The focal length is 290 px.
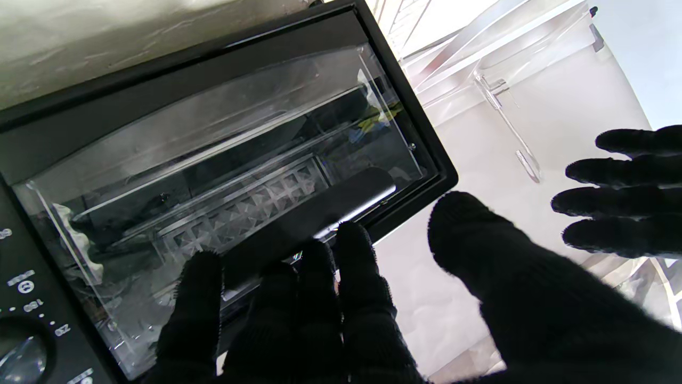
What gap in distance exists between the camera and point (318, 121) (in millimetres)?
216

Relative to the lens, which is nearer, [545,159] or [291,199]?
[291,199]

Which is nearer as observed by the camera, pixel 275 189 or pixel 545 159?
pixel 275 189

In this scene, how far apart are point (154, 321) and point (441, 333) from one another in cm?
59.3

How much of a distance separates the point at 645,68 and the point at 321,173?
101.0 cm

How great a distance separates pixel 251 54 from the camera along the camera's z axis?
20.3cm

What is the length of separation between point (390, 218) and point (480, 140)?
1.794 ft

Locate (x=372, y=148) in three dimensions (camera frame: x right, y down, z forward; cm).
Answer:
(3.4, -3.4, 22.9)

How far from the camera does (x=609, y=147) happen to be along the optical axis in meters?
0.222

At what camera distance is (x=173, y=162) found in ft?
0.599

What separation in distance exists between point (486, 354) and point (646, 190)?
0.573 metres

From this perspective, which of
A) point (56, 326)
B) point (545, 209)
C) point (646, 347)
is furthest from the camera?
point (545, 209)

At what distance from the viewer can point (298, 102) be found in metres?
0.212

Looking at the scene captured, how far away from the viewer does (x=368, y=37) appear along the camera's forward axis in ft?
0.771

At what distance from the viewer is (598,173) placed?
204 mm

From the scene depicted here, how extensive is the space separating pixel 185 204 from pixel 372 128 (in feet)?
0.476

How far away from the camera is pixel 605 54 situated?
2.314 feet

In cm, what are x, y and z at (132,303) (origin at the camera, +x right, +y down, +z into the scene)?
(-11.5, 6.6, 17.1)

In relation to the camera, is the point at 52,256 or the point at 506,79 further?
the point at 506,79

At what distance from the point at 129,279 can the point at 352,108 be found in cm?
18.7

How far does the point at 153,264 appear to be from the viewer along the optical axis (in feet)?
0.581

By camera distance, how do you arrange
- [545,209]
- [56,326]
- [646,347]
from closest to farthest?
[646,347] → [56,326] → [545,209]

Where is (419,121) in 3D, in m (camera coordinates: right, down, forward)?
(0.073, -0.057, 0.237)
